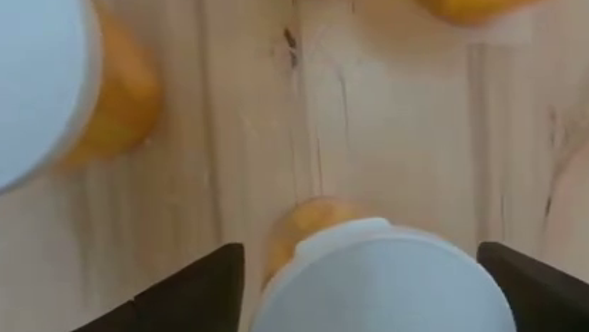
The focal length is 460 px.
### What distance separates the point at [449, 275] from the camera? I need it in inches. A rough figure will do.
~3in.

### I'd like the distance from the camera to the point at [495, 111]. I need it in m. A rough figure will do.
~0.14m.

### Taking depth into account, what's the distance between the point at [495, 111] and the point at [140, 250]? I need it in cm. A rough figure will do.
~11cm.

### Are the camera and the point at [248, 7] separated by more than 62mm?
Yes.

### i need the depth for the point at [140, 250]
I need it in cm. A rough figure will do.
~13cm.

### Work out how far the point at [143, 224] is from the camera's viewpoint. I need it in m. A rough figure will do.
~0.13m.

